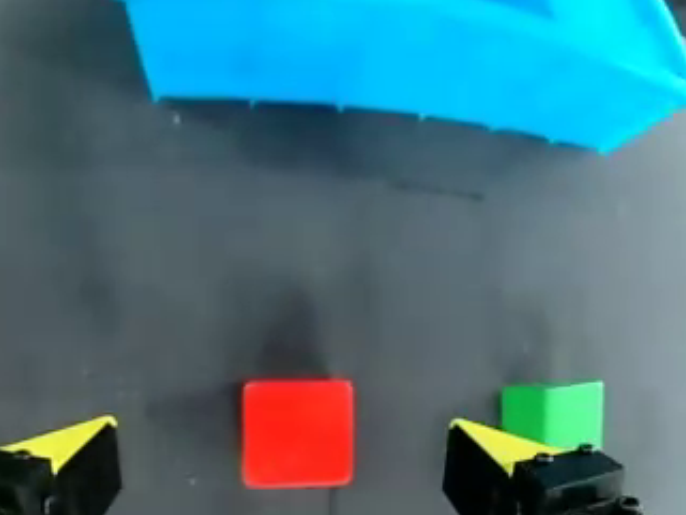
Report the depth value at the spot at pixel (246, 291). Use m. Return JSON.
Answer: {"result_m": 0.148}
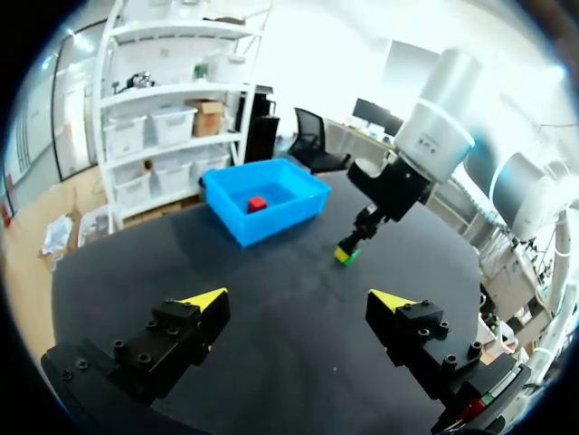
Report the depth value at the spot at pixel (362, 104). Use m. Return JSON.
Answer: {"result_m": 2.626}
